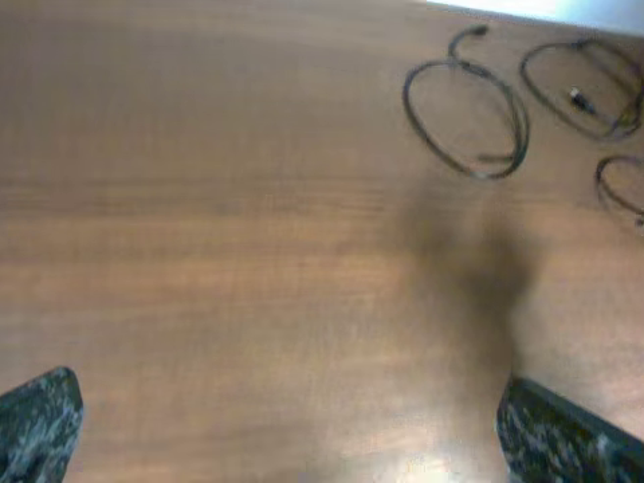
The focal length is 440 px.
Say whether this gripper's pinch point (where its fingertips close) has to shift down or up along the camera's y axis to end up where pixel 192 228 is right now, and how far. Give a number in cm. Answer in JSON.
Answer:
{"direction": "up", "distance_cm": 4.7}

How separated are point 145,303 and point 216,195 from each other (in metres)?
0.14

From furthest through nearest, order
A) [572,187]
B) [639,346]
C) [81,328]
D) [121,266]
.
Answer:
1. [572,187]
2. [639,346]
3. [121,266]
4. [81,328]

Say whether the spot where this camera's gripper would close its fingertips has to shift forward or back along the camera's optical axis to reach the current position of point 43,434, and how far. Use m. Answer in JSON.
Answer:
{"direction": "back", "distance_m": 0.018}

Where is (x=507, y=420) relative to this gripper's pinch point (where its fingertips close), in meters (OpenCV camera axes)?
(0.046, 0.005, 0.001)

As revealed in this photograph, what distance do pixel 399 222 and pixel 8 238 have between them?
0.40 meters

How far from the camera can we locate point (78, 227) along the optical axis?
0.39m

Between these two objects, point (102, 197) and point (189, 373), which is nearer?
point (189, 373)

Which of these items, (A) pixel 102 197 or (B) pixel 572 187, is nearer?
(A) pixel 102 197

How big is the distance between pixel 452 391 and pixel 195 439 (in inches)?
9.98

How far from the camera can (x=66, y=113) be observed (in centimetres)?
44.1

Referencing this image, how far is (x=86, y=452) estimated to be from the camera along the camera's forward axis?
1.049 ft

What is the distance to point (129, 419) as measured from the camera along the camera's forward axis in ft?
1.11

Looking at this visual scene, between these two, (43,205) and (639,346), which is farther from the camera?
(639,346)

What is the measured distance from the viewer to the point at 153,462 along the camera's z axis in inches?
13.07

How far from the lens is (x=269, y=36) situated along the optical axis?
0.59 meters

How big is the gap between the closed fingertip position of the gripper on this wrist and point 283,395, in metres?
0.31

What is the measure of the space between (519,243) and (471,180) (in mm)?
101

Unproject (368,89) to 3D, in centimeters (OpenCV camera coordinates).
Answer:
(6.3, -21.0, 60.4)

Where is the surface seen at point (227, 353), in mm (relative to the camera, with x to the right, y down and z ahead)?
(-85, 101, 387)

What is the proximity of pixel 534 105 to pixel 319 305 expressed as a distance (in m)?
0.52

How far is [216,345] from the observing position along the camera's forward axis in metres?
0.39

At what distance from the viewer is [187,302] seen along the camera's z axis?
0.40m

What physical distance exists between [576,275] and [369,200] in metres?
0.29

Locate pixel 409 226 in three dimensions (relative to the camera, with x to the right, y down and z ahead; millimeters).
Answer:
(102, -18, 519)

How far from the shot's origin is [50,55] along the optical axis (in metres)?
0.47

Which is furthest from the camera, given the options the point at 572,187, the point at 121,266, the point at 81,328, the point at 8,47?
the point at 572,187
